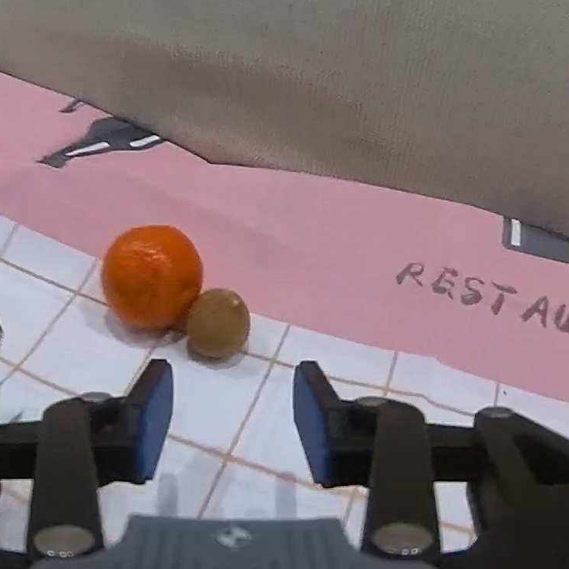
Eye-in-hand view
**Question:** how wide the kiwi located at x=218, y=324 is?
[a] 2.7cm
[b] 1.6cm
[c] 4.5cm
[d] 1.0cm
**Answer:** a

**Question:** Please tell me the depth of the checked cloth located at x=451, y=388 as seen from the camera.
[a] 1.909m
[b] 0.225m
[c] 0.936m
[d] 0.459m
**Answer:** b

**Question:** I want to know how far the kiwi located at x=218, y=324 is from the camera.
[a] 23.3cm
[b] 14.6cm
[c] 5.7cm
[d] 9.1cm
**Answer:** a

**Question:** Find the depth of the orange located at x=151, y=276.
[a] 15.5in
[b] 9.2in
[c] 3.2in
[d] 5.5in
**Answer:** b

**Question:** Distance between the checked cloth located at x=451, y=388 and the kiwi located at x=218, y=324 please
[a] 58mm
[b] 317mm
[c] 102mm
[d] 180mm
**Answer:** c

